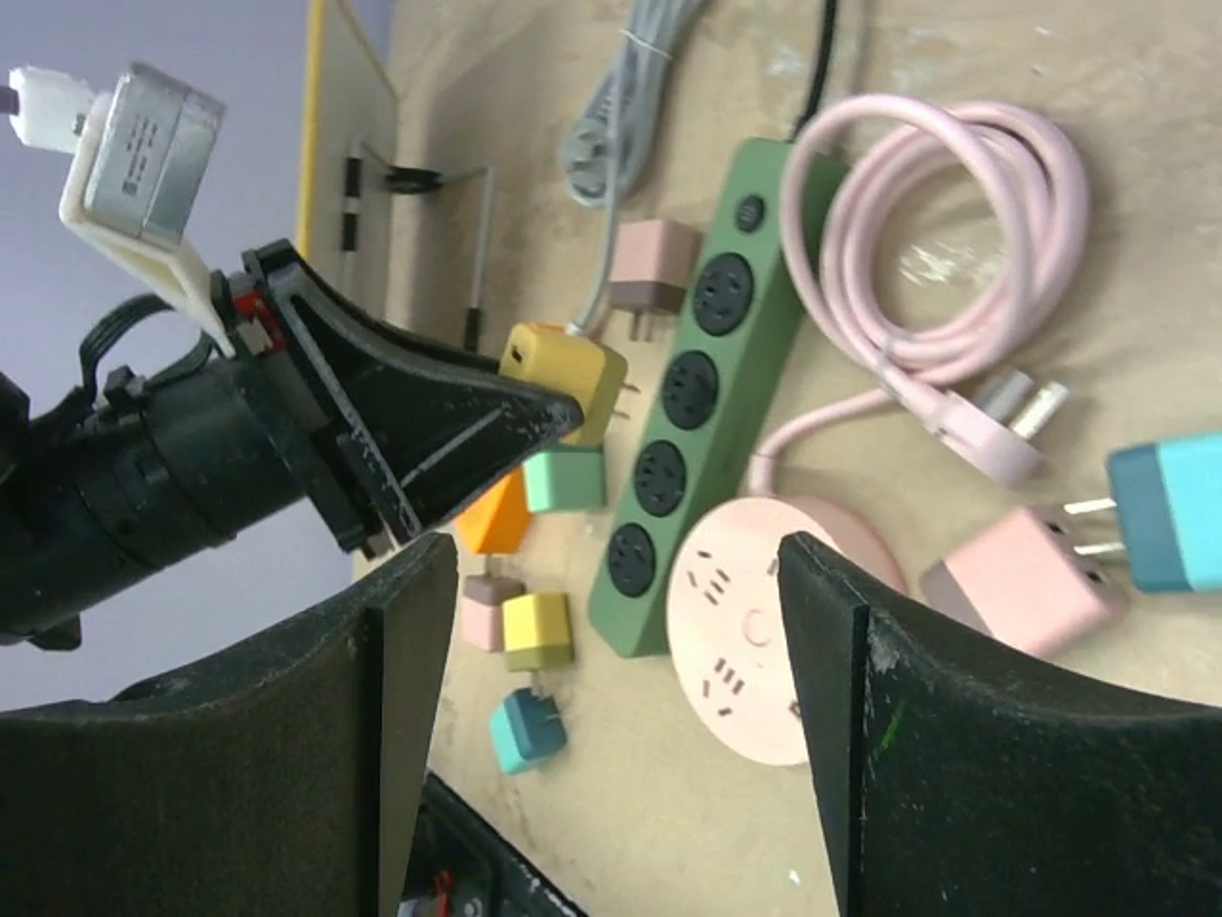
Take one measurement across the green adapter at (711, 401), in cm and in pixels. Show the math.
True size ≈ 5.0 cm
Edges: (661, 385), (763, 418)
Apparent size = √((763 − 661)² + (418 − 385)²) = 107 px
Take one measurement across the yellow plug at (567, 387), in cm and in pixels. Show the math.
True size ≈ 4.9 cm
Edges: (501, 363), (614, 405)
Apparent size = √((614 − 501)² + (405 − 363)²) = 121 px
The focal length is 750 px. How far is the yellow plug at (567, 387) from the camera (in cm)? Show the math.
Distance = focal length × true size / apparent size = 750 × 4.9 / 121 = 30.4 cm
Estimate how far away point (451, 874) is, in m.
0.55
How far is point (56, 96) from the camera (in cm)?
20.2
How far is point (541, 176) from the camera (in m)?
0.51
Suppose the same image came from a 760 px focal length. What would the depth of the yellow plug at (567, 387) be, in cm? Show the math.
Distance = focal length × true size / apparent size = 760 × 4.9 / 121 = 30.8 cm
